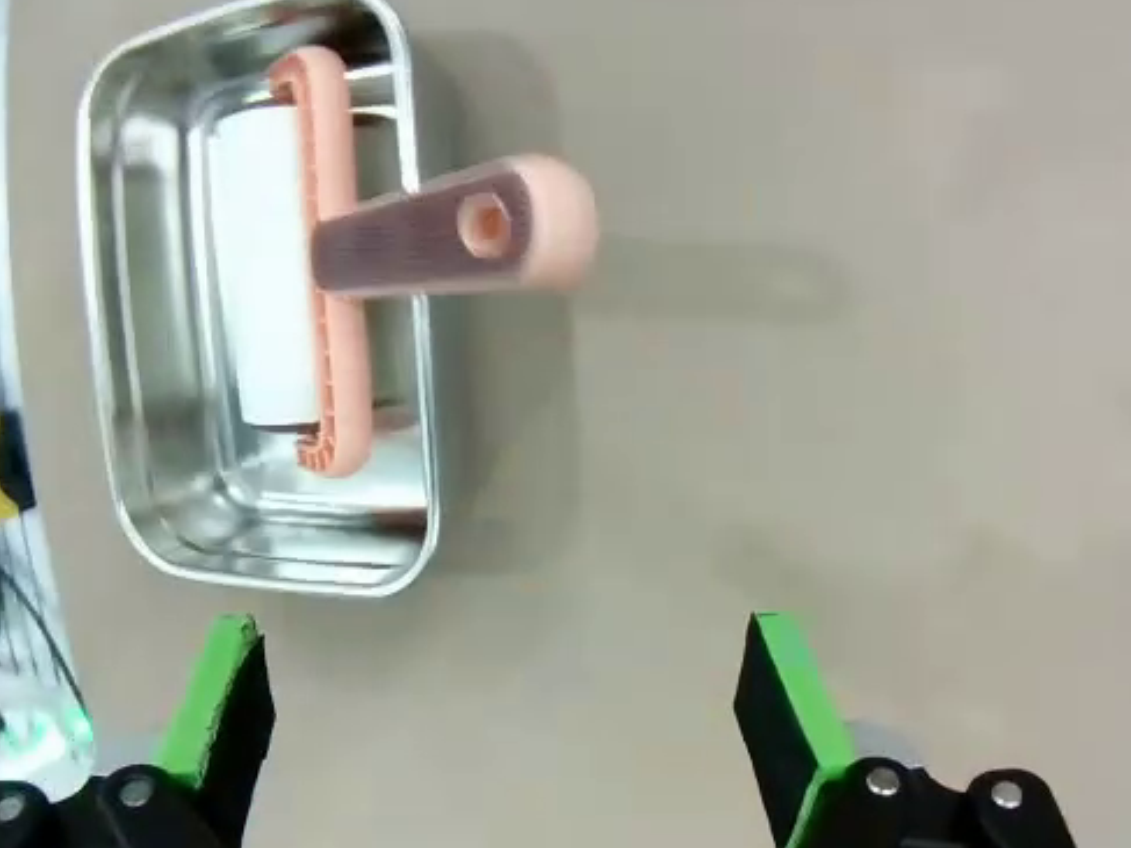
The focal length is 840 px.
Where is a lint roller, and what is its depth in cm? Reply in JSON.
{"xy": [512, 221], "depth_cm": 15.1}
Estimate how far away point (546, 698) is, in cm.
29.8
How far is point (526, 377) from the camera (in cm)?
27.8
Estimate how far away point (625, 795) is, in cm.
29.6
